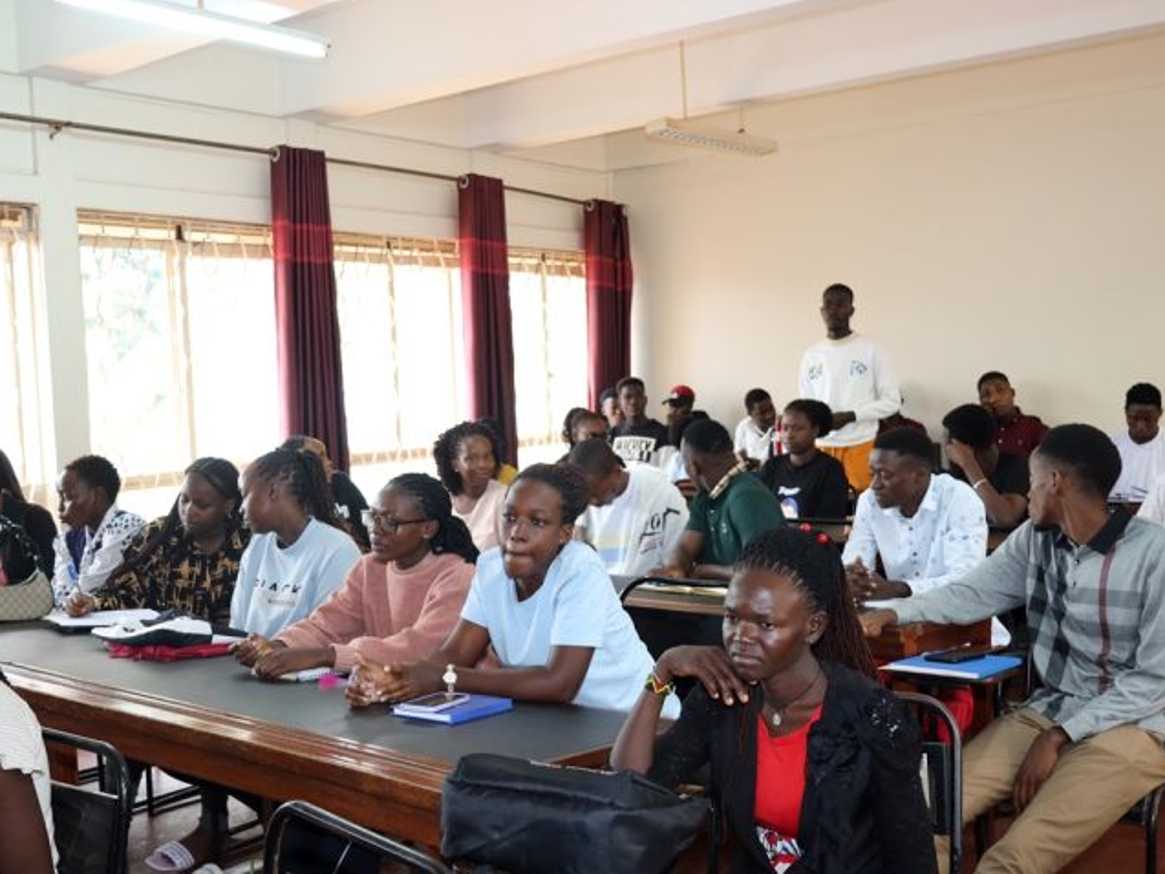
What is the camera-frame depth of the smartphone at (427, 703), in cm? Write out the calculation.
Edge pixels: (394, 714), (468, 694)
Actual size parallel to the image plane: about 16.1 cm
Size in the image = sqrt((468 - 394)^2 + (714 - 694)^2) = 77 px
Focal length: about 1270 px
Distance = focal length * actual size / size in the image = 1270 * 16.1 / 77 = 265.5 cm
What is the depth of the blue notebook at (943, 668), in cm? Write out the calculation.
Edge pixels: (881, 669), (1022, 665)
Actual size parallel to the image plane: about 34.8 cm
Size in the image = sqrt((1022 - 881)^2 + (669 - 665)^2) = 141 px
Distance = focal length * actual size / size in the image = 1270 * 34.8 / 141 = 313.4 cm
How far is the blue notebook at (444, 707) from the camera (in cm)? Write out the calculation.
Edge pixels: (391, 709), (511, 709)
Actual size parallel to the image plane: about 24.7 cm
Size in the image = 511 - 391 = 120 px
Distance = focal length * actual size / size in the image = 1270 * 24.7 / 120 = 261.4 cm
